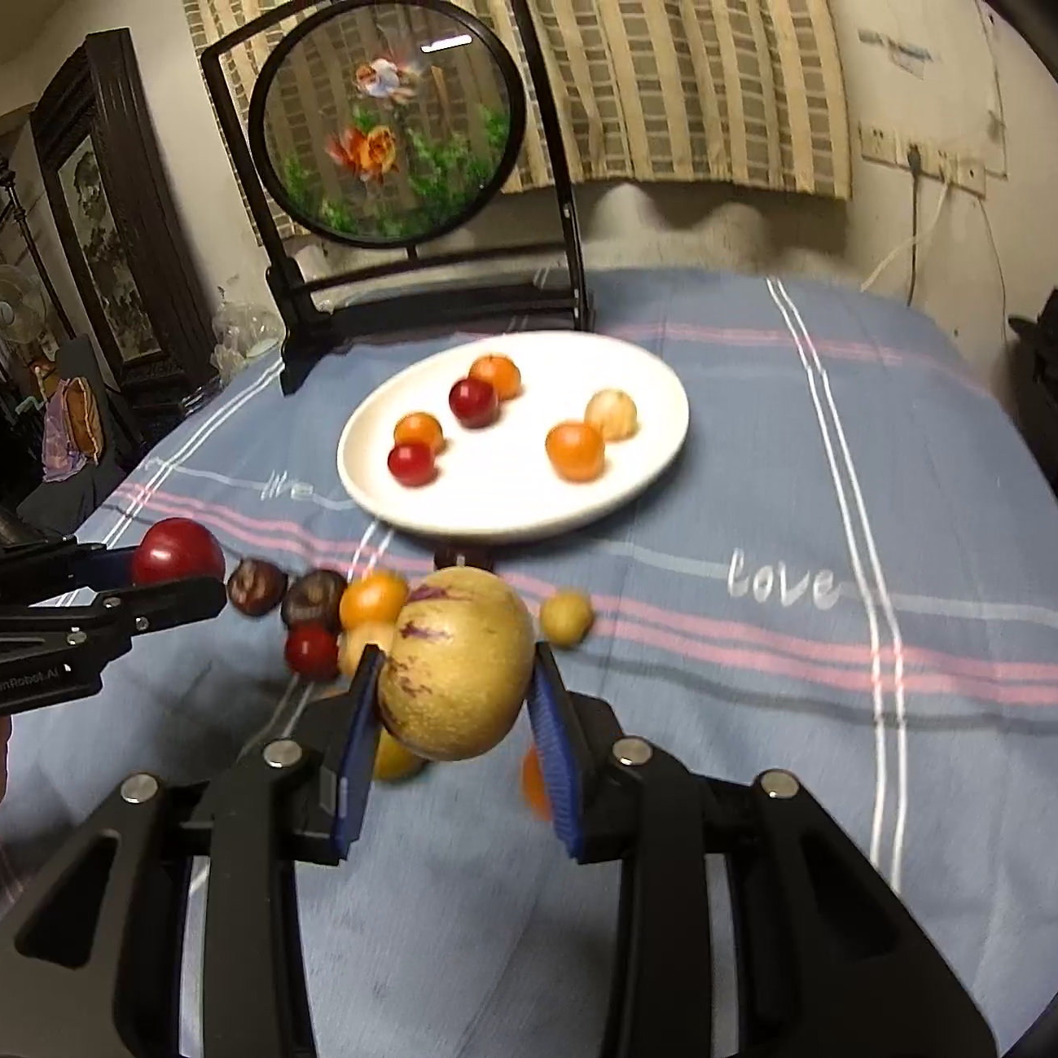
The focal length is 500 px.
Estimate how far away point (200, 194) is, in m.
1.17
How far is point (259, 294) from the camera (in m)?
1.39
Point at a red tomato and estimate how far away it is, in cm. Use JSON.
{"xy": [173, 549], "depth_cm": 17.5}
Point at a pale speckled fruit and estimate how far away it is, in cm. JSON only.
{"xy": [454, 678], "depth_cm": 9.3}
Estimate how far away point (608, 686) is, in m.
0.22
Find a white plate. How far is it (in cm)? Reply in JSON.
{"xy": [495, 487], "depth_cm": 33.8}
